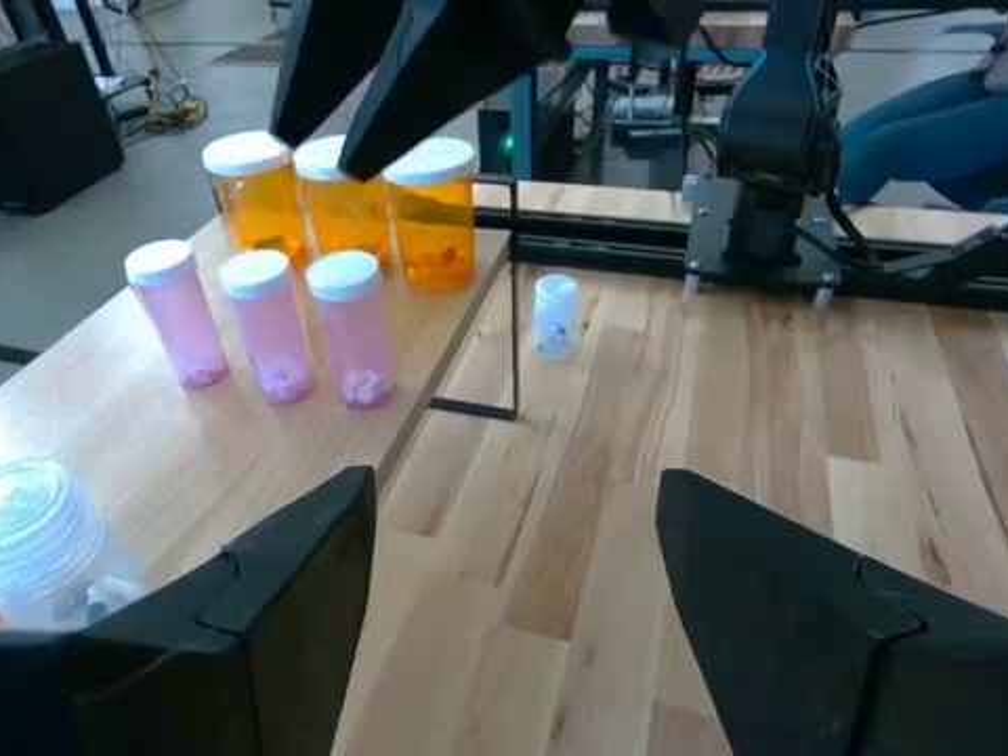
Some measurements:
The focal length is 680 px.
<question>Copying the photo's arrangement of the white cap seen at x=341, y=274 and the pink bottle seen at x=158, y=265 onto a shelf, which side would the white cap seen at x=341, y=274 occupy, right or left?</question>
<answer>right</answer>
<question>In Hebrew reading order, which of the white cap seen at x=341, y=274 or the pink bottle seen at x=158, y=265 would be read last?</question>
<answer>the pink bottle</answer>
